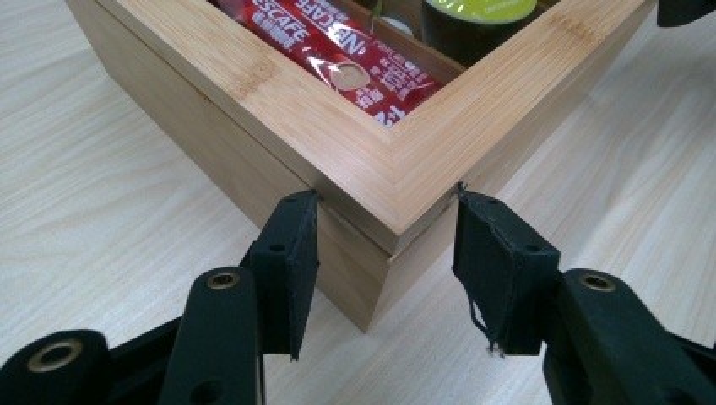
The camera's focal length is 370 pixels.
Measured from the camera, pixel x=129, y=242 is 17cm away.
The estimated depth of pixel x=407, y=194 from the camera is 8cm.
The depth of pixel x=53, y=24 exceeds that of pixel x=218, y=159 by 10cm.
The straight-line distance between pixel x=46, y=174 and pixel x=53, y=24 is 14cm.
The distance from the camera to pixel x=316, y=188 comes out to 9cm.
Of pixel x=320, y=196 and pixel x=46, y=174, the more remote from the camera is pixel x=46, y=174.
